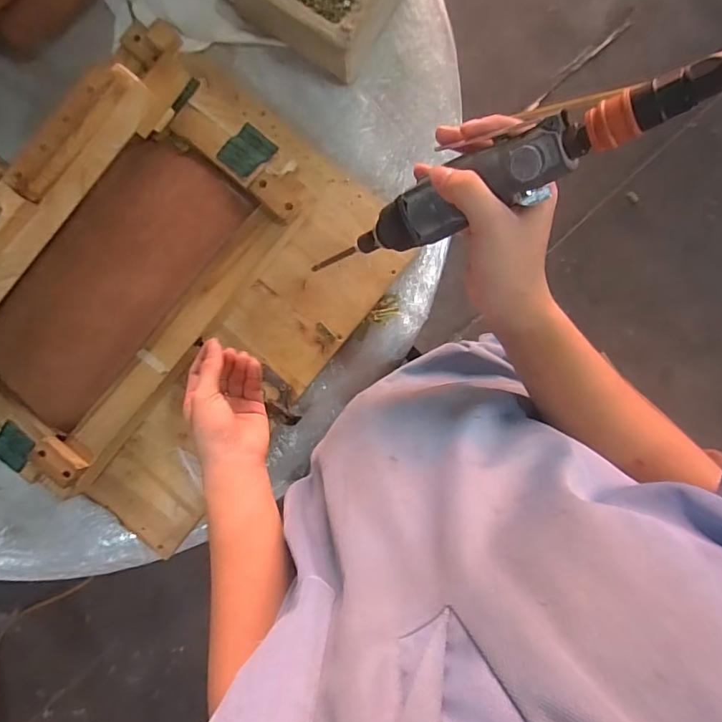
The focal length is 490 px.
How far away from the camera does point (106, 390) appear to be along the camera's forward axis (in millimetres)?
598

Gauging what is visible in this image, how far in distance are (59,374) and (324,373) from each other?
1.031ft

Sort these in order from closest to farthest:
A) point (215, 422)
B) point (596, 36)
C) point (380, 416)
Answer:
point (380, 416), point (215, 422), point (596, 36)

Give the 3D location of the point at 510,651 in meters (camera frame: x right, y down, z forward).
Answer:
(0.053, 0.102, 0.167)

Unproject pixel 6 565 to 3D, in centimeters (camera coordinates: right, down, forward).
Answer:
(-47.5, 27.6, 68.0)

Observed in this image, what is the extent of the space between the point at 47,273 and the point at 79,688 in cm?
153.9

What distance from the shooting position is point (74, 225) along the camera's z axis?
577 millimetres

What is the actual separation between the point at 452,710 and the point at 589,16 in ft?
5.802

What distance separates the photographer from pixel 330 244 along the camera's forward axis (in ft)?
2.110

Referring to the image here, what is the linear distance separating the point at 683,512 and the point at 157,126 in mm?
630

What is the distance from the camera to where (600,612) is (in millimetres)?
171

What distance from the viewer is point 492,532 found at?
23.4cm

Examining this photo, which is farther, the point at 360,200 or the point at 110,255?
the point at 360,200

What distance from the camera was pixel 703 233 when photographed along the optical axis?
1.514m

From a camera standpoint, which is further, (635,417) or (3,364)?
(3,364)

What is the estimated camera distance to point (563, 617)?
173 millimetres

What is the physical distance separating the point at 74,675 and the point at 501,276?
1815mm

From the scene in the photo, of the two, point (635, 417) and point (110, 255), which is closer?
point (635, 417)

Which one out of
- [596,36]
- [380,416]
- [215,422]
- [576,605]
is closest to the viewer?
[576,605]

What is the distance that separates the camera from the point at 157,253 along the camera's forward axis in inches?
22.93

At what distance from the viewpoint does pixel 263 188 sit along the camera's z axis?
0.579 metres

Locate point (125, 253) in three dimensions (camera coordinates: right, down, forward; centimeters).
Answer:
(-27.0, -12.4, 58.1)

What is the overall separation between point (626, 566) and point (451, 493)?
0.354 ft
